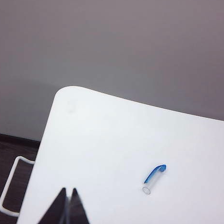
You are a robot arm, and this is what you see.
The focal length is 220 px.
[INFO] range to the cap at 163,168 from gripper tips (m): 0.294
